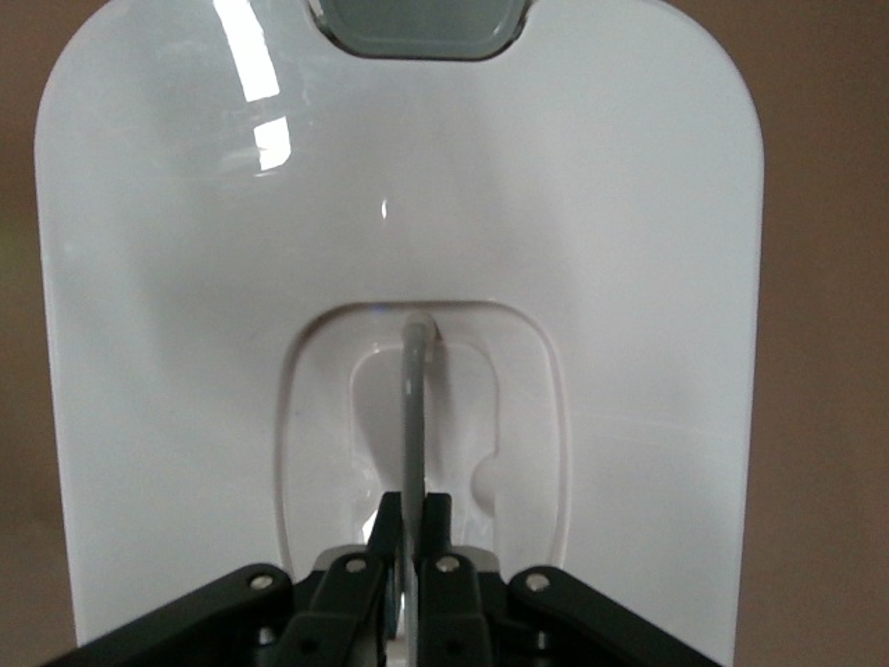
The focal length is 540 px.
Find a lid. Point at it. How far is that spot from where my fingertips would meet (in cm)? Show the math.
Where the fingertips would meet: pixel (415, 543), depth ≈ 16.4 cm
Lid: pixel (181, 306), depth ≈ 16.3 cm
Forward = object depth − fingertip depth = 16.3 − 16.4 = -0.1 cm
Right of the fingertips ≈ -7.1 cm
Down from the fingertips ≈ -7.2 cm
Distance = √(forward² + right² + down²) = √((-0.1)² + (-7.1)² + (-7.2)²) = 10.1 cm
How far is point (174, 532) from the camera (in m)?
0.17
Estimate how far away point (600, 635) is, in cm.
9.4
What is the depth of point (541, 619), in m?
0.10
